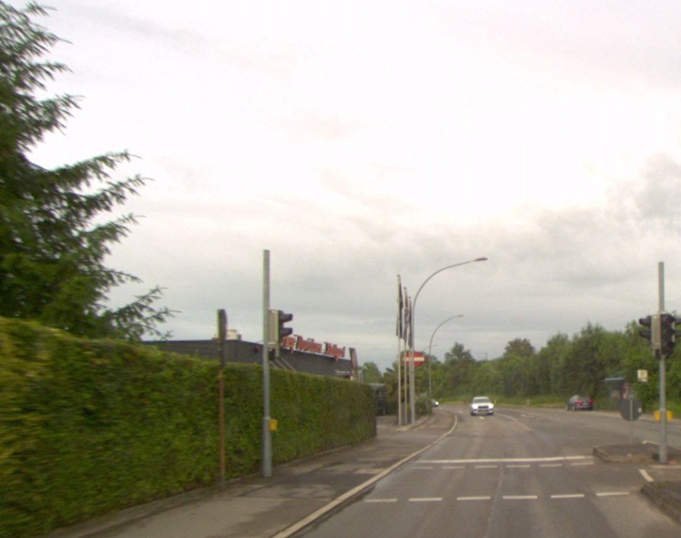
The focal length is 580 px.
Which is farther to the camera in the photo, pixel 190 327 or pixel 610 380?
pixel 610 380

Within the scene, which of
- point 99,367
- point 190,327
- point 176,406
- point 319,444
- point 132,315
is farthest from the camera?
point 319,444

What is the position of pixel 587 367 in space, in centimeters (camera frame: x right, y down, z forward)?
(2625, 990, 5769)

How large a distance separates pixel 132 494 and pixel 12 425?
2087mm

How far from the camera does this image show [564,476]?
10322mm

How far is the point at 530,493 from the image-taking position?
350 inches

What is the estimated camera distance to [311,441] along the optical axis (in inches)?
551

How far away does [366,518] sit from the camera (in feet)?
25.8

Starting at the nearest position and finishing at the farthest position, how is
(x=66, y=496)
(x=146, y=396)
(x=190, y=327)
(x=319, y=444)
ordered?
1. (x=66, y=496)
2. (x=146, y=396)
3. (x=190, y=327)
4. (x=319, y=444)

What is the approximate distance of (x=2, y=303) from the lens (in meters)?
11.6

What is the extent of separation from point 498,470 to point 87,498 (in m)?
7.93

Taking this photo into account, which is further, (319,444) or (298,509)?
(319,444)

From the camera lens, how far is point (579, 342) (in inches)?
2346

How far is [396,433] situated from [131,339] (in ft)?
51.3

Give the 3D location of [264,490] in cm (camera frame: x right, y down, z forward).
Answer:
(-126, 382, 1026)

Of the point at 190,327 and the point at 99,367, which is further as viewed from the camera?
the point at 190,327

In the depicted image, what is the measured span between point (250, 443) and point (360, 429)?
7.64 metres

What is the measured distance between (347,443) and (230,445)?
7001mm

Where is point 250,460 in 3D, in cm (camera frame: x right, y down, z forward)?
(-157, 348, 1098)

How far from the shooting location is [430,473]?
1188 centimetres

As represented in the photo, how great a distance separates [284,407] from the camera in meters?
12.6

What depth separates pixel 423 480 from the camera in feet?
36.0

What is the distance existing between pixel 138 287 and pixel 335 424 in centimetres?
607
